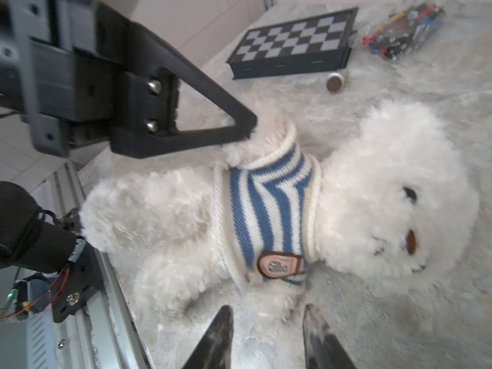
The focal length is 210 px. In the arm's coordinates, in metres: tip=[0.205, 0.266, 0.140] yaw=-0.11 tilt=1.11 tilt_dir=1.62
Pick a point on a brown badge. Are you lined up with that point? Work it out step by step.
Brown badge: at (275, 264)
Spot straight below the gripper: (305, 337)
Gap right in the picture ~ -0.007 m
Gap up in the picture ~ 0.042 m
Picture right, in the arm's axes = (cos(yaw), sin(yaw)) = (cos(-0.11), sin(-0.11)) = (0.994, -0.110)
Picture up, in the arm's axes = (-sin(yaw), cos(yaw)) = (0.110, 0.994)
Move = gap right * picture right + gap up * picture up = -0.007 * (0.994, -0.110) + 0.042 * (0.110, 0.994) = (-0.002, 0.043) m
Goal = tip + move = (0.205, 0.266) + (-0.002, 0.043) = (0.203, 0.309) m
Length of the move = sqrt((-0.002)**2 + 0.043**2) = 0.043 m
Lined up (within 0.02 m)? 0.043 >= 0.02, so no
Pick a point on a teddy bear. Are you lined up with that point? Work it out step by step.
Teddy bear: at (374, 212)
Spot straight below the gripper: (305, 337)
Gap right in the picture ~ 0.068 m
Gap up in the picture ~ 0.059 m
Picture right, in the arm's axes = (cos(yaw), sin(yaw)) = (cos(-0.11), sin(-0.11)) = (0.994, -0.110)
Picture up, in the arm's axes = (-sin(yaw), cos(yaw)) = (0.110, 0.994)
Move = gap right * picture right + gap up * picture up = 0.068 * (0.994, -0.110) + 0.059 * (0.110, 0.994) = (0.074, 0.051) m
Goal = tip + move = (0.205, 0.266) + (0.074, 0.051) = (0.279, 0.317) m
Length of the move = sqrt(0.074**2 + 0.051**2) = 0.090 m
Lined up (within 0.02 m)? 0.090 >= 0.02, so no
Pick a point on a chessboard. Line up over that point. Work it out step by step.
Chessboard: at (302, 45)
Spot straight below the gripper: (305, 337)
Gap right in the picture ~ 0.056 m
Gap up in the picture ~ 0.431 m
Picture right, in the arm's axes = (cos(yaw), sin(yaw)) = (cos(-0.11), sin(-0.11)) = (0.994, -0.110)
Picture up, in the arm's axes = (-sin(yaw), cos(yaw)) = (0.110, 0.994)
Move = gap right * picture right + gap up * picture up = 0.056 * (0.994, -0.110) + 0.431 * (0.110, 0.994) = (0.103, 0.422) m
Goal = tip + move = (0.205, 0.266) + (0.103, 0.422) = (0.308, 0.688) m
Length of the move = sqrt(0.103**2 + 0.422**2) = 0.434 m
Lined up before moving (within 0.02 m)? 0.434 >= 0.02, so no
